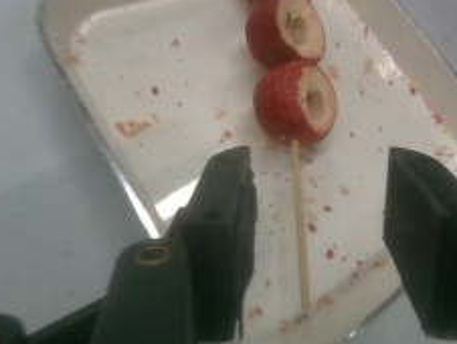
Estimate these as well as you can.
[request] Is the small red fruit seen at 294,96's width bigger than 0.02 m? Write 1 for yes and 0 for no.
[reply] 1
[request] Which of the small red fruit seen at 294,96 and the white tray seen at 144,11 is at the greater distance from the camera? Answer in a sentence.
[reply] Between the small red fruit seen at 294,96 and the white tray seen at 144,11, the greater distance from the camera belongs to the white tray.
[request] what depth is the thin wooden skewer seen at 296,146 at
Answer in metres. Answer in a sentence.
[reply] The distance between the lens and the thin wooden skewer seen at 296,146 is 0.155 m.
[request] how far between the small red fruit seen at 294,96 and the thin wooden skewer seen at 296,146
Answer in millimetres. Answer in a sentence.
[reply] The estimated distance from the thin wooden skewer seen at 296,146 to the small red fruit seen at 294,96 is 19 mm.
